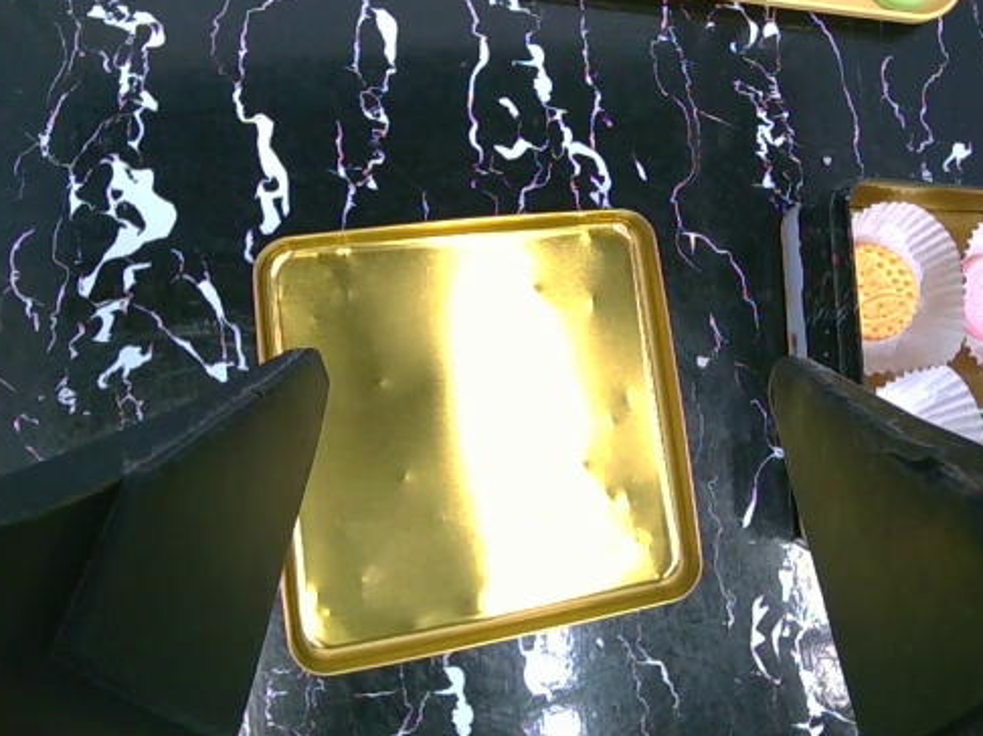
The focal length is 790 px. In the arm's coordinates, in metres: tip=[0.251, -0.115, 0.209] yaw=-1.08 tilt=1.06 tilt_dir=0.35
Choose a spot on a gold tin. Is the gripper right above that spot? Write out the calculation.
Gold tin: pixel (500, 492)
Where the gripper would land: (440, 398)
Offset right in the picture ≈ 0.026 m
Offset up in the picture ≈ -0.040 m
Picture right, in the arm's axes = (cos(yaw), sin(yaw)) = (cos(-1.08), sin(-1.08)) = (0.471, -0.882)
Picture up, in the arm's axes = (-sin(yaw), cos(yaw)) = (0.882, 0.471)
Move = offset right × picture right + offset up × picture up = 0.026 × (0.471, -0.882) + (-0.040) × (0.882, 0.471) = (-0.023, -0.042) m
Goal = tip + move = (0.251, -0.115) + (-0.023, -0.042) = (0.228, -0.157) m
Distance to move = √((-0.023)² + (-0.042)²) = 0.048 m
Lined up (within 0.02 m)? 0.048 ≥ 0.02, so no
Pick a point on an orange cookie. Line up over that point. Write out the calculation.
Orange cookie: pixel (886, 280)
Where the gripper would land: (440, 398)
Offset right in the picture ≈ 0.212 m
Offset up in the picture ≈ 0.060 m
Picture right, in the arm's axes = (cos(yaw), sin(yaw)) = (cos(-1.08), sin(-1.08)) = (0.471, -0.882)
Picture up, in the arm's axes = (-sin(yaw), cos(yaw)) = (0.882, 0.471)
Move = offset right × picture right + offset up × picture up = 0.212 × (0.471, -0.882) + 0.060 × (0.882, 0.471) = (0.153, -0.159) m
Goal = tip + move = (0.251, -0.115) + (0.153, -0.159) = (0.404, -0.274) m
Distance to move = √(0.153² + (-0.159)²) = 0.221 m
Lined up before the move (within 0.02 m)? 0.221 ≥ 0.02, so no
